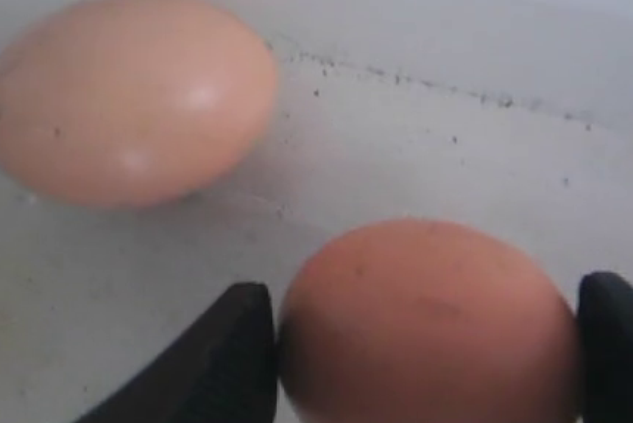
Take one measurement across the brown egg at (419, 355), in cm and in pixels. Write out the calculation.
True span ≈ 4.4 cm
Edges: (281, 355), (580, 355)
Span in pixels = 580 - 281 = 299 px
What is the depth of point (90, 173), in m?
0.127
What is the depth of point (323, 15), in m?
0.171
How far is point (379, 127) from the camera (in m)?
0.163
